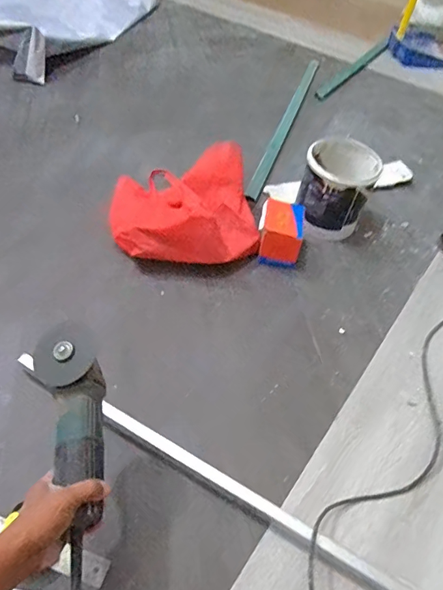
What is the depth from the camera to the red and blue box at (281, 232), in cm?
108.4
